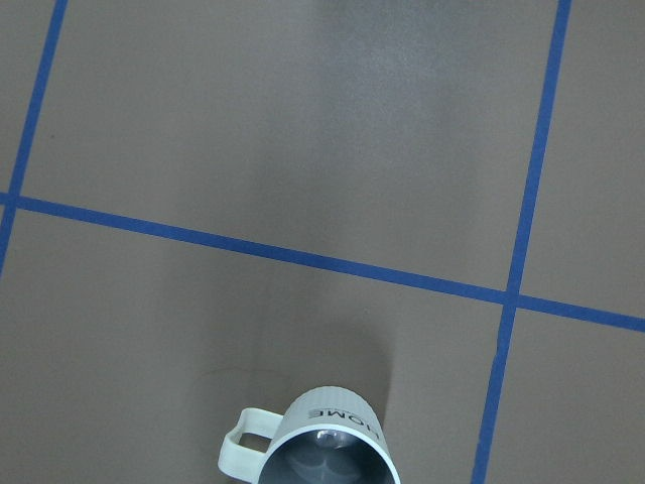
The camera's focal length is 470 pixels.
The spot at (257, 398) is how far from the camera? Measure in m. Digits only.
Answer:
0.359
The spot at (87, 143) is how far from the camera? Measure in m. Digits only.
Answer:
0.374
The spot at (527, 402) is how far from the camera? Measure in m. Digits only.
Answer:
0.351
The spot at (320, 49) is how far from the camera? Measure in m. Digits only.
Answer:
0.371
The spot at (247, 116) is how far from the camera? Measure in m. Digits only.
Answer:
0.370
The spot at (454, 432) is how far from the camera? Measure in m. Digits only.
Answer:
0.352
